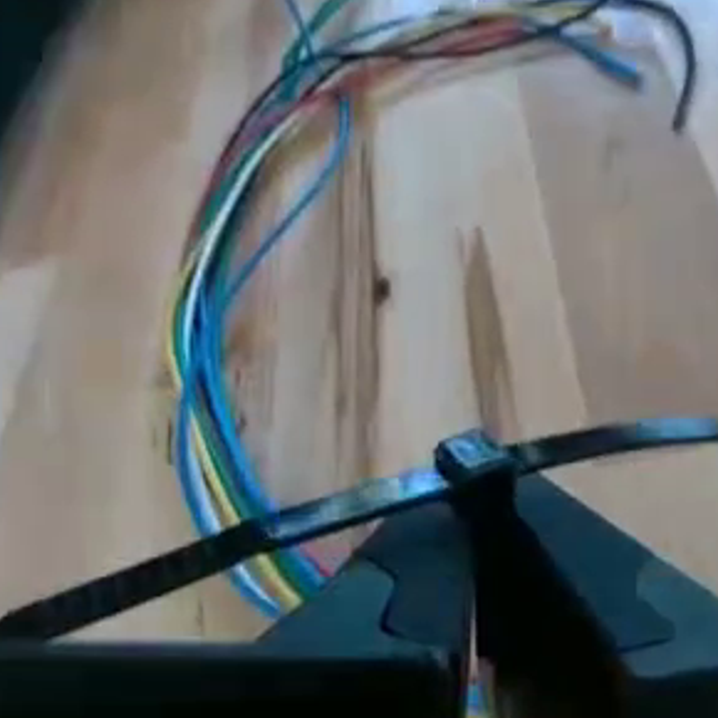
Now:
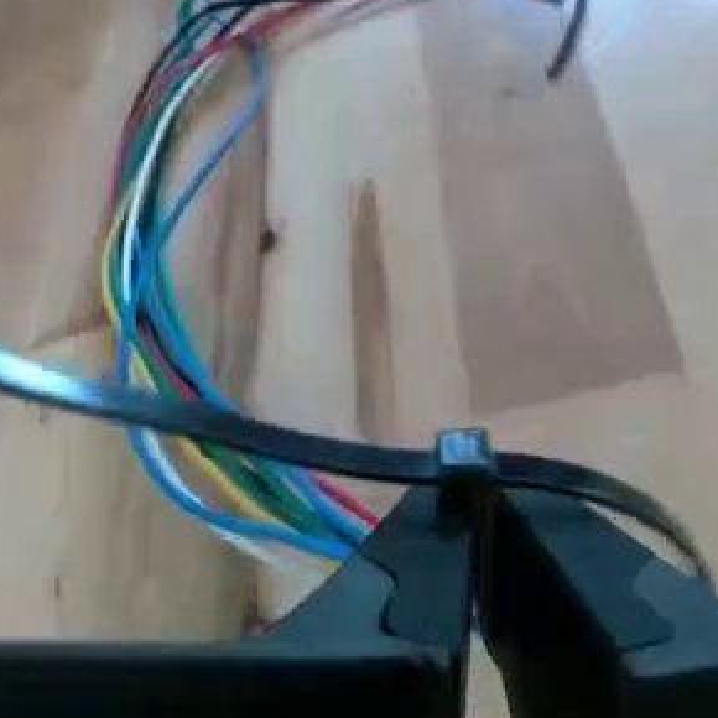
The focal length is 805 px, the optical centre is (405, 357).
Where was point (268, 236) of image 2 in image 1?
[381, 286]
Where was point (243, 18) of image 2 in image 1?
[337, 72]
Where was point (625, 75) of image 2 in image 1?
out of view
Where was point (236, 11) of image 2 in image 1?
[333, 64]
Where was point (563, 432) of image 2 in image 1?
[688, 481]
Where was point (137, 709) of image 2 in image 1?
on the gripper
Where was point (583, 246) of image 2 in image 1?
[696, 301]
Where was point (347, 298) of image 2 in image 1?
[464, 346]
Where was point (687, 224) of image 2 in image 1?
out of view
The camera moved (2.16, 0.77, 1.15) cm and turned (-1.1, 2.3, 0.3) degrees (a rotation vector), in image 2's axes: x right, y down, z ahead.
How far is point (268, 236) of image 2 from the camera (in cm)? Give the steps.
Same point in image 1: (381, 286)
Lens distortion: small
Corrected for the turn = (381, 286) rotated by (1.1, -2.3, -0.3) degrees = (348, 270)
Shift in x = 348 - 268 = 80 px
Pixels from centre = 348 - 405 = -57 px
Depth = (focal length * move right - pixels from centre * move ahead) / shift = (805 * 2.16 - (-57) * 1.15) / 80 = (1738.8 - (-65.55)) / 80 = 1804.35 / 80 = 22.6 cm
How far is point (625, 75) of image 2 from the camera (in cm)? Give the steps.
Same point in image 1: out of view, so can't triangulate
Depth by eye ~ 20.8 cm
